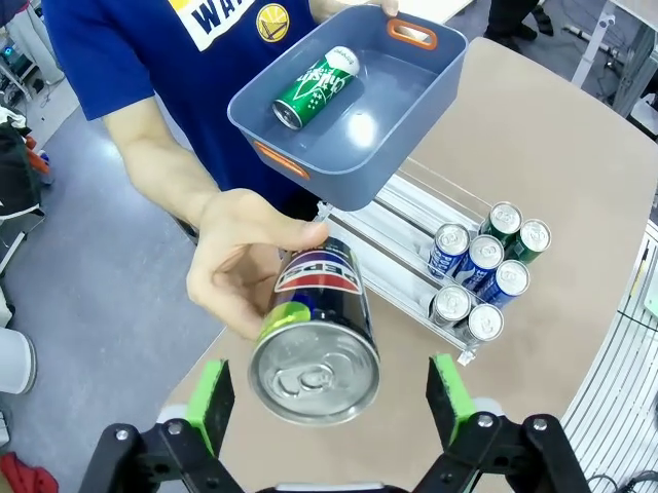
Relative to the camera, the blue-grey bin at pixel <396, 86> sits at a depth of 49 centimeters.
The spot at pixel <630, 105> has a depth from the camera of 127 centimeters.
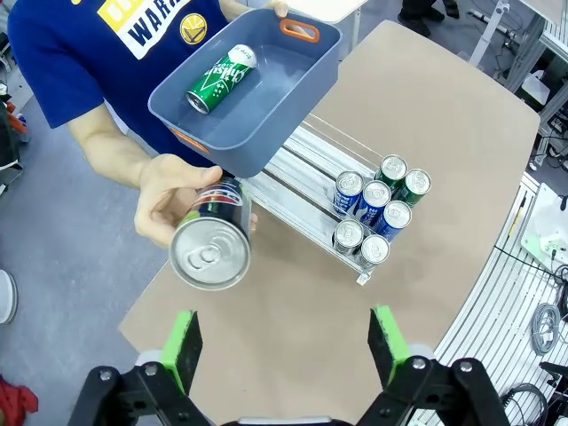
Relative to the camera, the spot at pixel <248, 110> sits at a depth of 51 centimeters.
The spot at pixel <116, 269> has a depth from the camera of 162 centimeters.
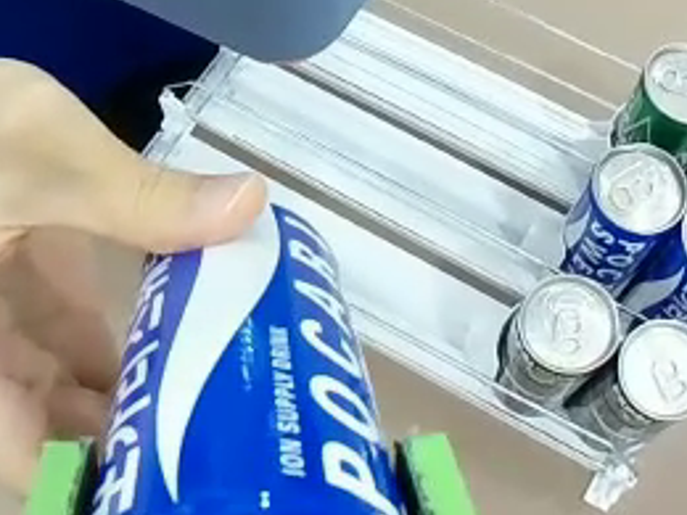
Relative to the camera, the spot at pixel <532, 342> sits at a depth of 47 centimeters.
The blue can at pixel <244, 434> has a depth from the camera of 13 centimeters.
